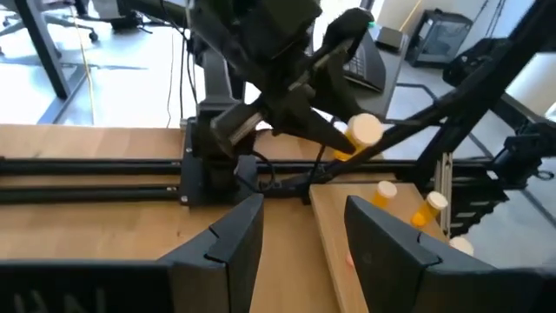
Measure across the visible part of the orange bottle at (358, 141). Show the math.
Real size ≈ 4.4 cm
Edge pixels: (351, 157), (371, 115)
Apparent size = sqrt((371 - 351)^2 + (157 - 115)^2) = 47 px
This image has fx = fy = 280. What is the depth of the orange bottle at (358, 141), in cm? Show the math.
Depth = focal length * real size / apparent size = 280 * 4.4 / 47 = 26.2 cm
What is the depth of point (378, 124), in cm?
24.4
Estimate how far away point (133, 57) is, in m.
2.299
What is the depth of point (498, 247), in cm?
143.5
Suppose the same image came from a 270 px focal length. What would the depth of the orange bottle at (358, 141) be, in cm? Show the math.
Depth = focal length * real size / apparent size = 270 * 4.4 / 47 = 25.3 cm
